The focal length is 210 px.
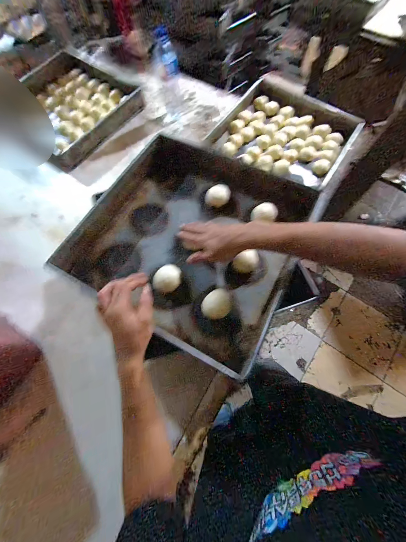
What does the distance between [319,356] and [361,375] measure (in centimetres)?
22.9

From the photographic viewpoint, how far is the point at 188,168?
0.494 m

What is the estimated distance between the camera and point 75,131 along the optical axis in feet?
2.639

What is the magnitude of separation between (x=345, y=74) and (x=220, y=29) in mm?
886

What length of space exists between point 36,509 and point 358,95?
2.175 m

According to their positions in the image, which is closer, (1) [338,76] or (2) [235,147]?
(2) [235,147]

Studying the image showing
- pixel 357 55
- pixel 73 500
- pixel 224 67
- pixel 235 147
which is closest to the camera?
pixel 73 500

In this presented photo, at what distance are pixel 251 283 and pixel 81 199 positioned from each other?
618 millimetres

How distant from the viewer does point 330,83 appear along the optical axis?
1386mm

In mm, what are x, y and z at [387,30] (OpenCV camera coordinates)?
(931, -1214, 1043)

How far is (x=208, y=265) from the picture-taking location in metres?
0.425

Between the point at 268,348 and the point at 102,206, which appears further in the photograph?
the point at 268,348

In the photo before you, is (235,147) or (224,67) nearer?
(235,147)

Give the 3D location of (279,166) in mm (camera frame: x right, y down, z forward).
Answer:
(262, -356, 704)

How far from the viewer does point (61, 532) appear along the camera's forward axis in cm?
39.9

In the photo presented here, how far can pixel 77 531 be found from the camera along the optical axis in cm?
40.6

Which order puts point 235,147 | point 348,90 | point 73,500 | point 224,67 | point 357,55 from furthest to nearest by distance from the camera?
point 348,90, point 357,55, point 224,67, point 235,147, point 73,500

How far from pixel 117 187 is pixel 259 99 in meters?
0.743

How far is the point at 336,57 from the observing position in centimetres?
126.1

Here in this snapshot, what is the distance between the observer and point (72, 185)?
2.280 feet

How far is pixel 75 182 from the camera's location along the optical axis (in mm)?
703

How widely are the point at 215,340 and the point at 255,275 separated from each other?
153 mm

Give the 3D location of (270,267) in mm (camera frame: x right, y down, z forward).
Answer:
(142, -6, 431)
